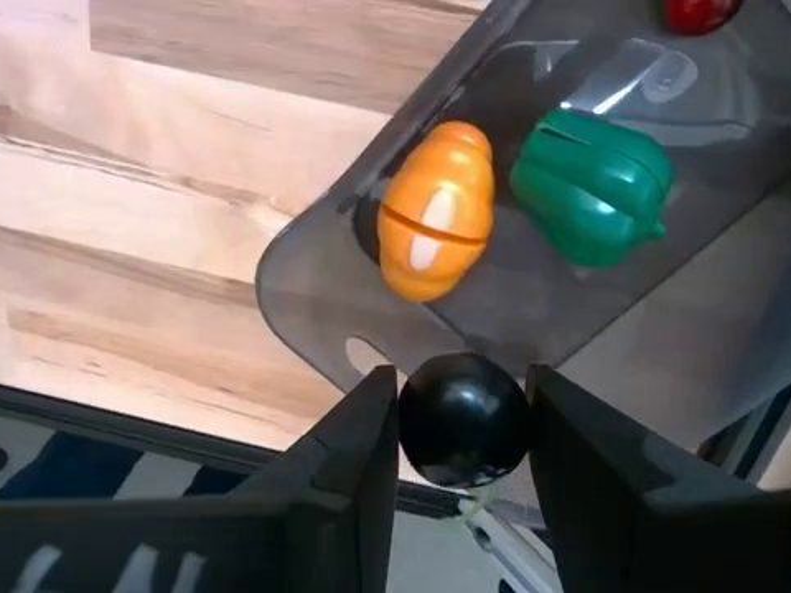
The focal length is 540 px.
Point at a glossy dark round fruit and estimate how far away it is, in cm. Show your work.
Location: (460, 414)
Edge pixels: (464, 353), (464, 488)
Apparent size = 488 − 353 = 135 px
True size ≈ 2.4 cm
Distance = focal length × true size ÷ apparent size = 540 × 2.4 ÷ 135 = 9.6 cm
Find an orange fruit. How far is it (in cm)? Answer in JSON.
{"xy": [439, 205], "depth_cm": 19.2}
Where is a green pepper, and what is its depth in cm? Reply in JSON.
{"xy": [589, 183], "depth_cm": 17.6}
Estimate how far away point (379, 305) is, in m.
0.25
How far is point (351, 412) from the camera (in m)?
0.08
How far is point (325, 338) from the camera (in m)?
0.26
